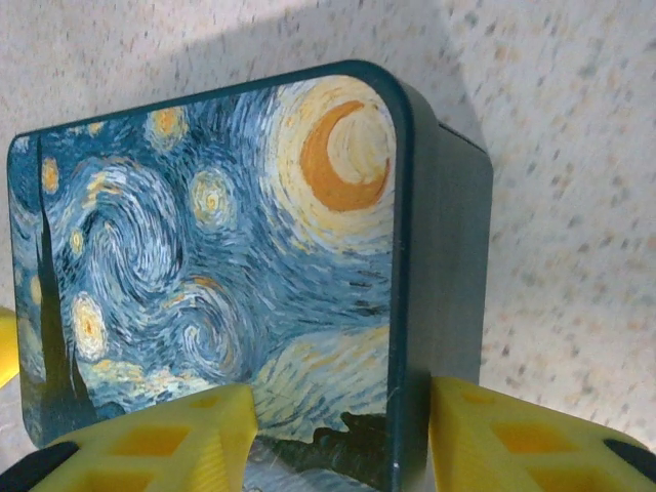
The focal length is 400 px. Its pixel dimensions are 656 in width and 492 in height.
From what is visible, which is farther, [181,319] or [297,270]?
[181,319]

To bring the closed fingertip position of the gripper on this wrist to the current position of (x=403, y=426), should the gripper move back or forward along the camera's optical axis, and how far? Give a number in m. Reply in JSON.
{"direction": "back", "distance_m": 0.020}

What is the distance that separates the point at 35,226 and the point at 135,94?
120 mm

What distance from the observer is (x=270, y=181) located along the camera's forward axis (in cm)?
8.4

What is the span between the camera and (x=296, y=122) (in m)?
0.079

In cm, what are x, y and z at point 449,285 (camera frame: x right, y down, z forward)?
(2.8, 0.8, 9.3)

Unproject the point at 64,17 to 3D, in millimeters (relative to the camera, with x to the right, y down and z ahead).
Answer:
(-185, -162, 277)

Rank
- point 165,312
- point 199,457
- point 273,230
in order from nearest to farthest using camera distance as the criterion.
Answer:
point 199,457 → point 273,230 → point 165,312

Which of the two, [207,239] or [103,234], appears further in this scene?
[103,234]

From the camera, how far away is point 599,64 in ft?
0.368

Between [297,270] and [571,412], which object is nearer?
[297,270]

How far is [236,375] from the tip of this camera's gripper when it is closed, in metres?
0.024

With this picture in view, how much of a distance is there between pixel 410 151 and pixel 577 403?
103 mm

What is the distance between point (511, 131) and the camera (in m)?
0.126

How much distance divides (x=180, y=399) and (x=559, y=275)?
0.110 metres

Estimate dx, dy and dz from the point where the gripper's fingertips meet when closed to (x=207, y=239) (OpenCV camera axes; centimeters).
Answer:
(-3.0, -3.7, 0.3)

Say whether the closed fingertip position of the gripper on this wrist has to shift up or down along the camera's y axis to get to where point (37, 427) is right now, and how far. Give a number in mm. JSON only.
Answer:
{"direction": "down", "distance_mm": 39}

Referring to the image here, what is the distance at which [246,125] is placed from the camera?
0.283 feet

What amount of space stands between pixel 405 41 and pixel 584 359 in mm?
121

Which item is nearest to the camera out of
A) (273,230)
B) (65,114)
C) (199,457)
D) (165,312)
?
(199,457)

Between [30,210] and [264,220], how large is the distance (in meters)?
0.120

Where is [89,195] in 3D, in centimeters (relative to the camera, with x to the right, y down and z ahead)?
(-7.5, -1.7, 12.5)

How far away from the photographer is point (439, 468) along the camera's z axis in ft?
0.266

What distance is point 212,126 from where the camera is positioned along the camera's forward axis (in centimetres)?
9.2

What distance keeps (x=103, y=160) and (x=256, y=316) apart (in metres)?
0.073

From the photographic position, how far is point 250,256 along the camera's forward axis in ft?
0.291

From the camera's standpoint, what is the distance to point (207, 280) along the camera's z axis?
0.097 meters
